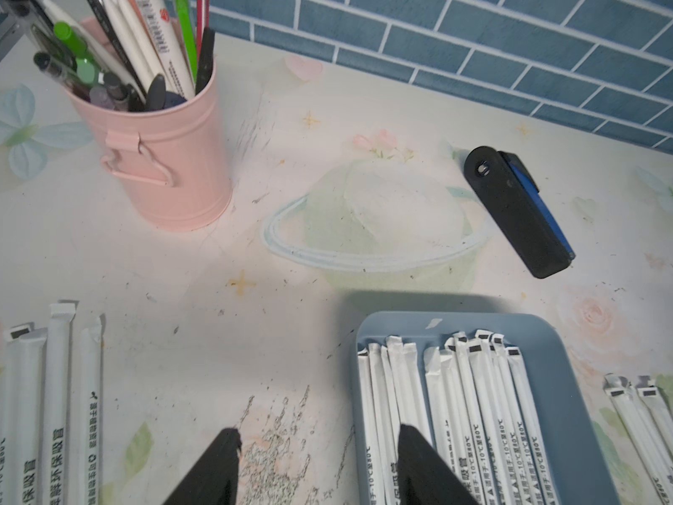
**depth check: the boxed straws at <468, 394> vs pixel <112, 442>, which is farther
Format: JSON**
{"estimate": "boxed straws at <468, 394>"}

**depth check: pixel <629, 463> vs pixel <185, 384>, which is farther
Format: JSON**
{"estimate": "pixel <629, 463>"}

**depth check: pixel <252, 487> vs pixel <573, 404>, which is farther
Format: JSON**
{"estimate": "pixel <573, 404>"}

**What's the camera's distance to pixel <602, 198>? Answer in centimeters. Format: JSON**
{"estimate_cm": 43.9}

